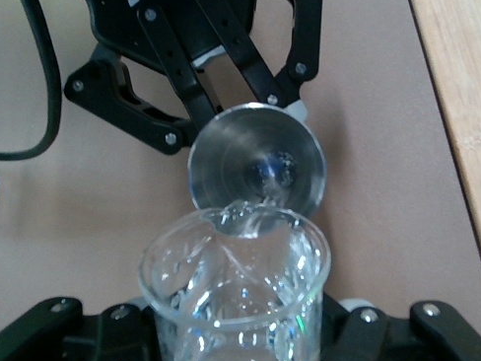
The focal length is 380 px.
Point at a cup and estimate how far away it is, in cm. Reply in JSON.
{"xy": [233, 277], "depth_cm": 13.3}
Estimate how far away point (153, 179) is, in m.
0.328
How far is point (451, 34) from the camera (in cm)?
25.0
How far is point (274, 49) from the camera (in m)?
0.320
